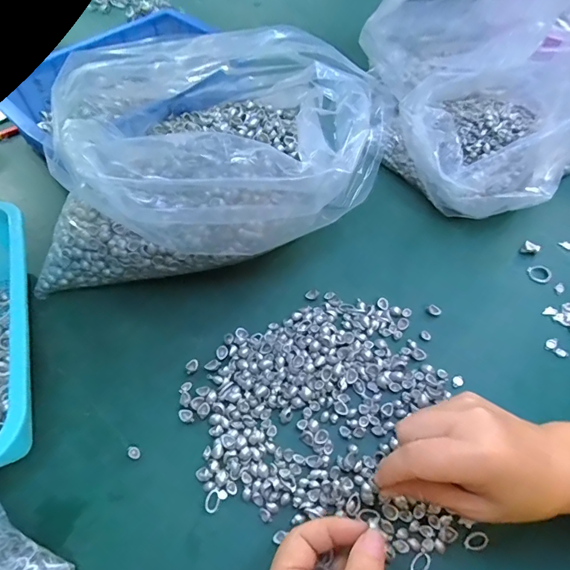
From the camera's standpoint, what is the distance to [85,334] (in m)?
0.399

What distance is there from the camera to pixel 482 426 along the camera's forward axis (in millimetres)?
243

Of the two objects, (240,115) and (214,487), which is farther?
(240,115)

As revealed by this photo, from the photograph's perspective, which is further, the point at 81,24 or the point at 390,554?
the point at 81,24

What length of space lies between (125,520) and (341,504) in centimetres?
16.2

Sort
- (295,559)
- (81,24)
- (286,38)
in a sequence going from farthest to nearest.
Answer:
1. (81,24)
2. (286,38)
3. (295,559)

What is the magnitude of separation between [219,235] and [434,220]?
0.250m

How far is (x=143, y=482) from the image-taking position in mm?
323

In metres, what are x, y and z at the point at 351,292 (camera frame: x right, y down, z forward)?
(0.067, 0.008, 0.416)

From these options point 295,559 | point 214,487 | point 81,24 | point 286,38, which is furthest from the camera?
point 81,24

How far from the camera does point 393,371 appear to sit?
1.200ft

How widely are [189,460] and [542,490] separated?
245 millimetres

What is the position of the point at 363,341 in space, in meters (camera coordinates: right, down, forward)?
(0.073, 0.053, 0.383)

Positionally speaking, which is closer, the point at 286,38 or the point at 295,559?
the point at 295,559

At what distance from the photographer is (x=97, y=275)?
0.415 meters

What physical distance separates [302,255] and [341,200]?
0.073 meters

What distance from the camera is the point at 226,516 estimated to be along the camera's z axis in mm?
306

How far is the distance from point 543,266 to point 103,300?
1.485 feet

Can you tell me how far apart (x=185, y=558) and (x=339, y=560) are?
0.376 ft

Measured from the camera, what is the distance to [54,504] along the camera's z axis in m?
0.313

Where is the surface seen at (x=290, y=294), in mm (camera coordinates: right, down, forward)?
(5, 9, 418)

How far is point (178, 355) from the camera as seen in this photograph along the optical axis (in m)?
0.384

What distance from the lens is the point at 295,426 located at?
1.114 ft
